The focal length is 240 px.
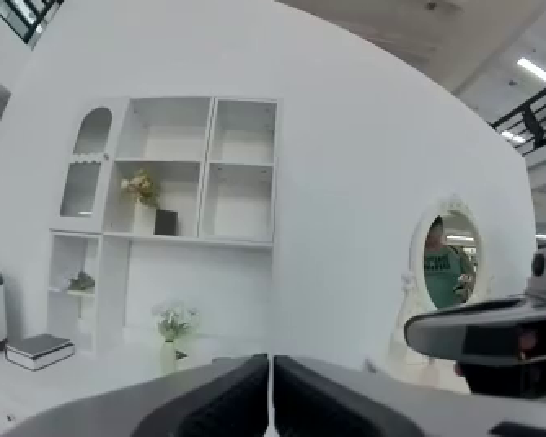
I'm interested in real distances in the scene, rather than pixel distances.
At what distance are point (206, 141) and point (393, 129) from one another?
41.70 inches

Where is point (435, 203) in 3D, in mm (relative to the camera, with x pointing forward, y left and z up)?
(1241, -913, 97)

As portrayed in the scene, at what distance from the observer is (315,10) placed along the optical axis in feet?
12.01

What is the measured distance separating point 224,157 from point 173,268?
609 mm

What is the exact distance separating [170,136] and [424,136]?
1478 mm

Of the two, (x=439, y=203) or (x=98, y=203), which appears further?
(x=439, y=203)

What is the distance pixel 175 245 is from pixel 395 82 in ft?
5.42

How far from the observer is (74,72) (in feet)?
4.34

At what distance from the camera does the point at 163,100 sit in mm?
1046

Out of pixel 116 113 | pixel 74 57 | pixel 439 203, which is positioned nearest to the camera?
pixel 116 113

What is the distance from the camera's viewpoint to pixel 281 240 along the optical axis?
1.16 meters

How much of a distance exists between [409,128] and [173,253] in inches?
59.29

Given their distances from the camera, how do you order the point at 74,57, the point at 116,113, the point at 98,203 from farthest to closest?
the point at 74,57 > the point at 116,113 > the point at 98,203

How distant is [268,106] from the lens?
42.08 inches

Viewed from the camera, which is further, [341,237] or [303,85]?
[303,85]

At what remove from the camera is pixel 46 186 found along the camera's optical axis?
1155 millimetres

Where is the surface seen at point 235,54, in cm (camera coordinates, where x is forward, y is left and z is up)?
(136.9, 22.7, 101.4)

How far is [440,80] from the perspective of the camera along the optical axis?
13.016 ft

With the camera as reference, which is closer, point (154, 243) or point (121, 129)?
point (121, 129)

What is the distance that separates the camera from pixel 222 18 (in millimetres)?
1445

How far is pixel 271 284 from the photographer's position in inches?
43.50

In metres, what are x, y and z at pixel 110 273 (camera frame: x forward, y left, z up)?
(0.934, 0.706, -0.229)

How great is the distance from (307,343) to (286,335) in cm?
11.1
